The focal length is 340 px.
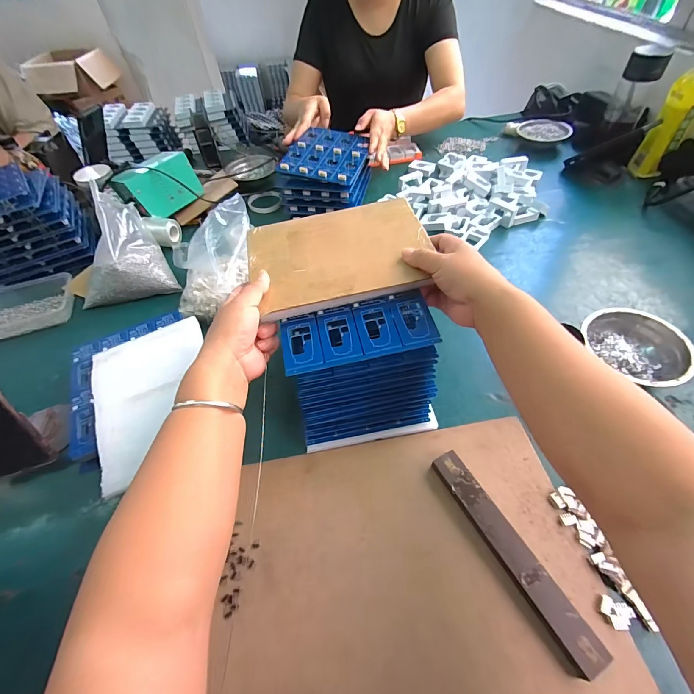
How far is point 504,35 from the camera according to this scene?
1044 mm

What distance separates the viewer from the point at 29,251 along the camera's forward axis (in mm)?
649

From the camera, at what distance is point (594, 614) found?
31.4 centimetres

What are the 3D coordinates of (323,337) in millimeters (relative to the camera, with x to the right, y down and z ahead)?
(-26, -10, 359)

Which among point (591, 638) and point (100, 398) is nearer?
point (591, 638)

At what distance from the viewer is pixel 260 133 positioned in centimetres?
189.3

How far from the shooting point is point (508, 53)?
106.4 centimetres

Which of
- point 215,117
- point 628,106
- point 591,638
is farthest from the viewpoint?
point 215,117

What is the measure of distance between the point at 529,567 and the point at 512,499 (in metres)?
0.067

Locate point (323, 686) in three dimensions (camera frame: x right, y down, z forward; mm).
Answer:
(-21, 298, 295)

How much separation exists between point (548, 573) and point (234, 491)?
0.306 metres

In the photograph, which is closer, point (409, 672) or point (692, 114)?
point (409, 672)

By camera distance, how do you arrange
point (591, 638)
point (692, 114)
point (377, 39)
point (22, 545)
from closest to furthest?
point (591, 638) → point (22, 545) → point (692, 114) → point (377, 39)

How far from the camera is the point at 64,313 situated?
614 mm

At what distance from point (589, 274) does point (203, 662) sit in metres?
0.718

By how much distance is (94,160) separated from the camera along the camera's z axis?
82.8 centimetres

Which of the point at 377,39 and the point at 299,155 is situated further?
the point at 377,39

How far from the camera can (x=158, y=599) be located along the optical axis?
8.36 inches

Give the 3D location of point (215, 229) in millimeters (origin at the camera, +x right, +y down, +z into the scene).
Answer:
(-228, -204, 583)

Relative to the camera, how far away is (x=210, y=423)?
28.1cm

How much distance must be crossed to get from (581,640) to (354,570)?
204 mm

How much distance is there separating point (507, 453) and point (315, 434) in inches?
9.40

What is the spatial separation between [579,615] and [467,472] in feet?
0.486
